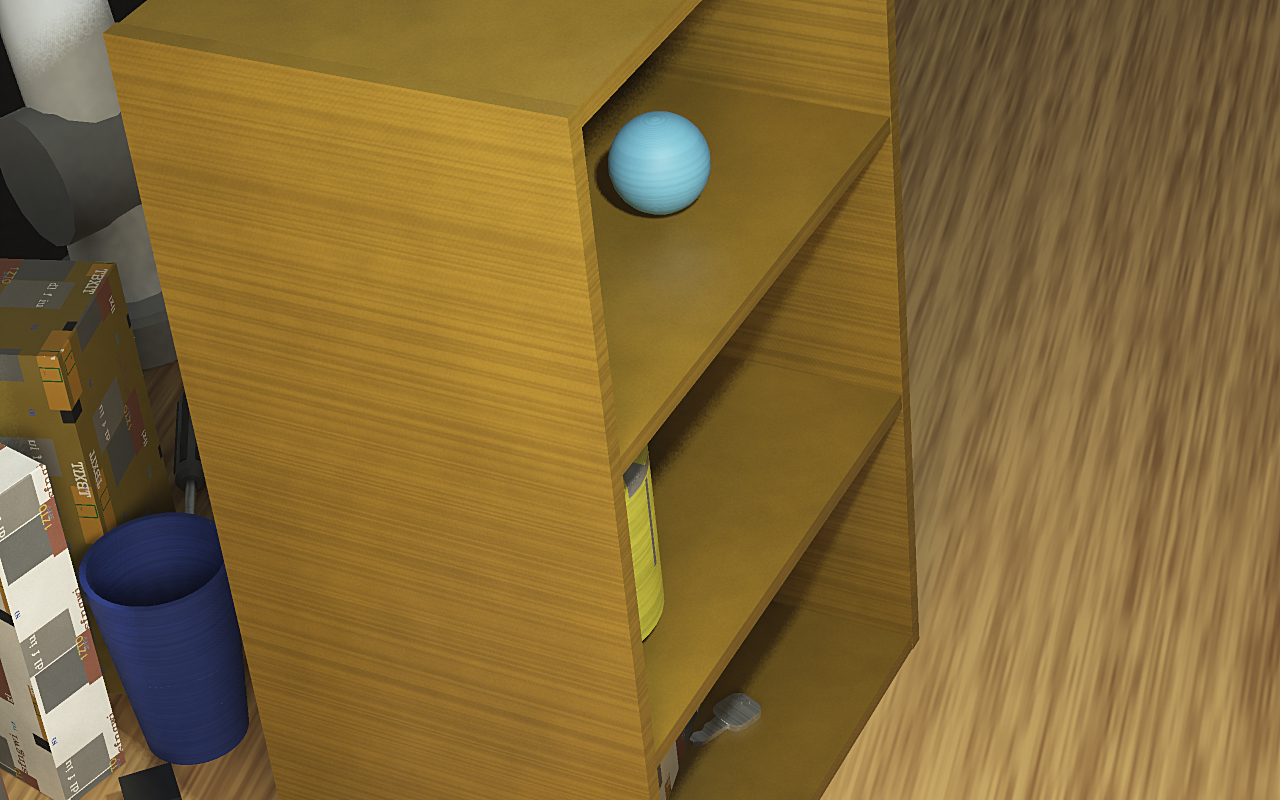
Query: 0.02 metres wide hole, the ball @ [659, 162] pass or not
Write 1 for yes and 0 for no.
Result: 0
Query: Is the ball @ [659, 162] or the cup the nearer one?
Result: The ball is nearer.
